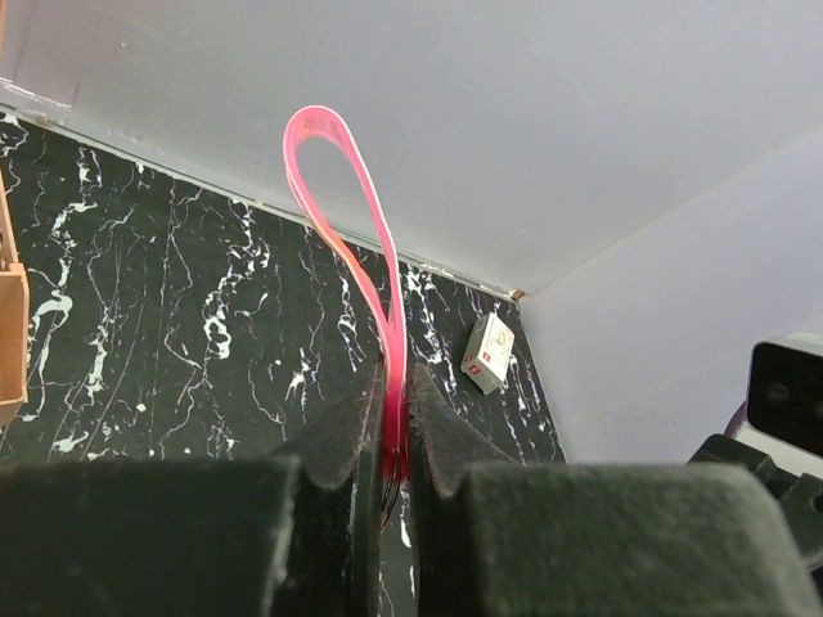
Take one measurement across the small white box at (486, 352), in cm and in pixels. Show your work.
True span ≈ 6.2 cm
Edge pixels: (468, 347), (508, 360)
Span in the image = √((508 − 468)² + (360 − 347)²) = 42 px
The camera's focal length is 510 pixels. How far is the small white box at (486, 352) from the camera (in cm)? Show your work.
Depth = focal length × true span / span in the image = 510 × 6.2 / 42 = 75.3 cm
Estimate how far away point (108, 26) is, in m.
0.42
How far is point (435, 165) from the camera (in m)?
0.63
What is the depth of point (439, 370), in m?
0.66
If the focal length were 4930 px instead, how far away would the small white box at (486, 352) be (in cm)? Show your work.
Depth = focal length × true span / span in the image = 4930 × 6.2 / 42 = 727.8 cm
